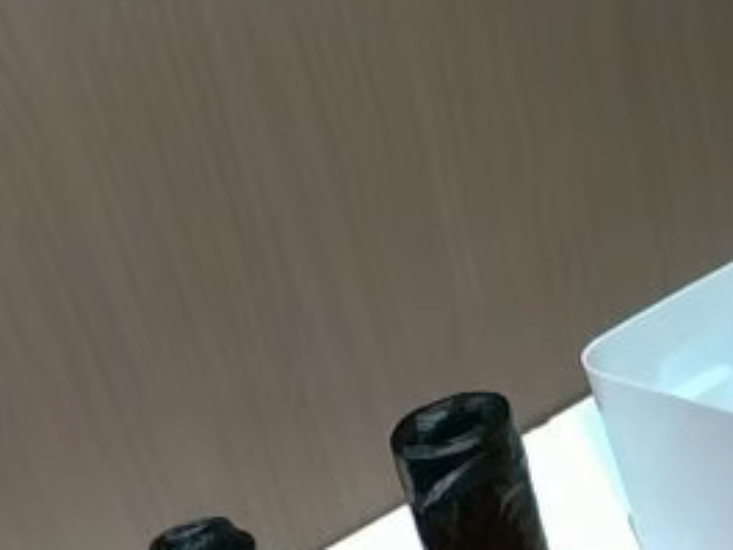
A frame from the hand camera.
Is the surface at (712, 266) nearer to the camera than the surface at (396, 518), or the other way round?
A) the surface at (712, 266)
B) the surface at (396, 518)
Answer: B
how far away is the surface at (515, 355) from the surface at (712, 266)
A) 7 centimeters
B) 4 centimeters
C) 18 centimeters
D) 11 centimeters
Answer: C
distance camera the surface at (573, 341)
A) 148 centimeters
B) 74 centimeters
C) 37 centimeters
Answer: B
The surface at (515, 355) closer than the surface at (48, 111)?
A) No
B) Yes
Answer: A
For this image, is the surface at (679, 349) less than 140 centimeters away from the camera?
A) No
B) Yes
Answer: B
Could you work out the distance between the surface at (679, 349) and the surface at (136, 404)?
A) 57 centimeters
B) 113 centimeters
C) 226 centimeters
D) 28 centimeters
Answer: D
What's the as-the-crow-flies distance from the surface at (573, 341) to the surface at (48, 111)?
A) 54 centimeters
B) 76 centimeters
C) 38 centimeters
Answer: C
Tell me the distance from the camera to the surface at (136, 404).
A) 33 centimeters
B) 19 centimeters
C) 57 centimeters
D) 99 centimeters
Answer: C
